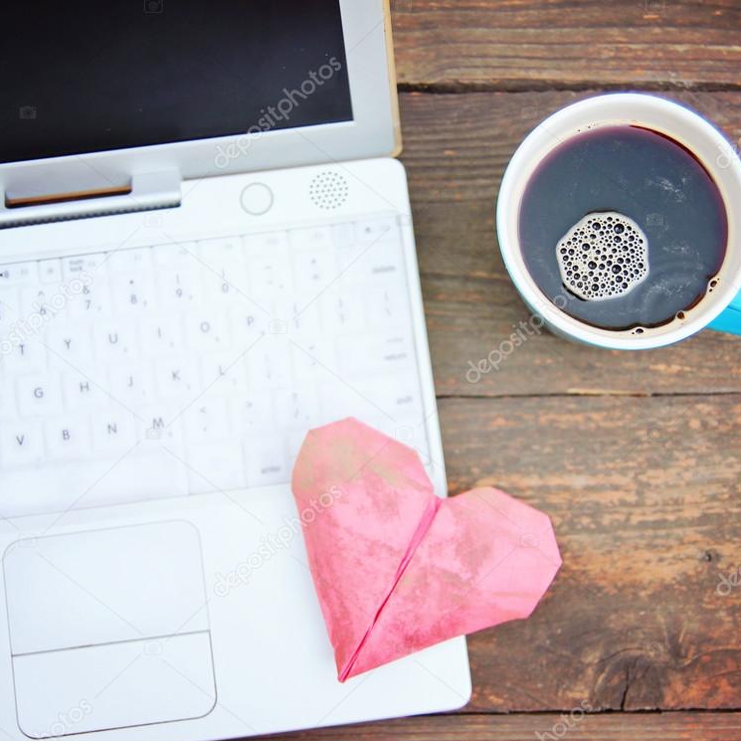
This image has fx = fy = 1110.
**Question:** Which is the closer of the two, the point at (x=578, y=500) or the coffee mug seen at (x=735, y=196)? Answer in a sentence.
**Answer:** Out of the point at (x=578, y=500) and the coffee mug seen at (x=735, y=196), closest to the camera is the coffee mug seen at (x=735, y=196).

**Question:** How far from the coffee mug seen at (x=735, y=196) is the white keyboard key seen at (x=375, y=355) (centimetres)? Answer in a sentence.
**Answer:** The straight-line distance between the white keyboard key seen at (x=375, y=355) and the coffee mug seen at (x=735, y=196) is 15.1 cm.

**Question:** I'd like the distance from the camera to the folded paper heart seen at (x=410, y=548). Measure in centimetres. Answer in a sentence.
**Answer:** Seen from the camera, the folded paper heart seen at (x=410, y=548) lies at a depth of 43.8 cm.

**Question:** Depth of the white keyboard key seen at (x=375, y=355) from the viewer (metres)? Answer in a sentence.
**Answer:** In camera coordinates, the white keyboard key seen at (x=375, y=355) has a depth of 0.443 m.

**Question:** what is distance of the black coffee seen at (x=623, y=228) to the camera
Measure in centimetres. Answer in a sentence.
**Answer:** From the viewpoint of this photo, the black coffee seen at (x=623, y=228) is 43.8 cm away.

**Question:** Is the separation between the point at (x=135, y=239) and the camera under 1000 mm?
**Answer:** yep

